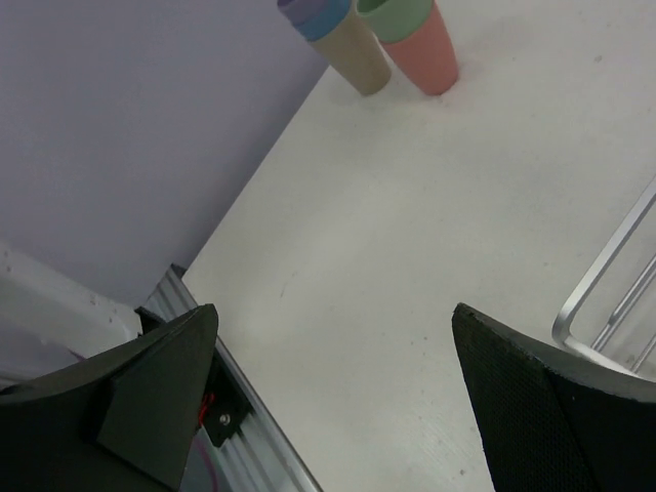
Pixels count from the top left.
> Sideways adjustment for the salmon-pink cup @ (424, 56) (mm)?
The TCP must translate sideways to align with the salmon-pink cup @ (424, 56), by 108 mm right.
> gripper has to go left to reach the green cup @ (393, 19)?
No.
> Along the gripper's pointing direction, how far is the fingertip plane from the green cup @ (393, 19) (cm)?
The gripper's remaining advance to be level with the green cup @ (393, 19) is 40.3 cm.
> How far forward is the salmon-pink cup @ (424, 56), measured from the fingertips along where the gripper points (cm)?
Depth-wise, along the approach, the salmon-pink cup @ (424, 56) lies in front of the fingers by 40.9 cm.
